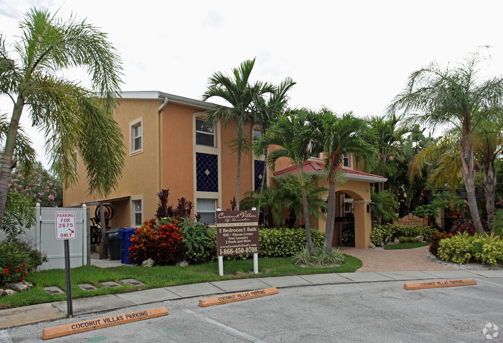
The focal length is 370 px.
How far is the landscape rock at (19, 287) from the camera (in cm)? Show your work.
Edge pixels: (7, 286), (28, 287)
Physical span: about 42.4 cm
Span in pixels = sqrt((28 - 7)^2 + (287 - 286)^2) = 21 px
Depth = focal length * physical span / span in pixels = 370 * 42.4 / 21 = 747.0 cm
